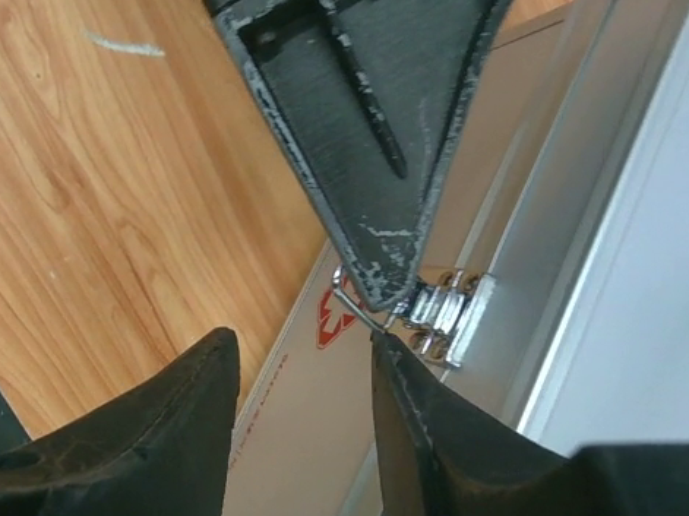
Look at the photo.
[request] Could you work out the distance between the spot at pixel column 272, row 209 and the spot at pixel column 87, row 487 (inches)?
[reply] 9 inches
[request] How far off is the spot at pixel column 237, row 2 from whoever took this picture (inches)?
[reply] 5 inches
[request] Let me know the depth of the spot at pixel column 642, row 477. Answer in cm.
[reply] 3 centimetres
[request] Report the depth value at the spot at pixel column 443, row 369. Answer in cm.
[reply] 19 centimetres
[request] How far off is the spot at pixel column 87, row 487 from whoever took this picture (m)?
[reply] 0.06 metres
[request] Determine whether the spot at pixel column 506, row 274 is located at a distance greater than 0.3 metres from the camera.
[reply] no
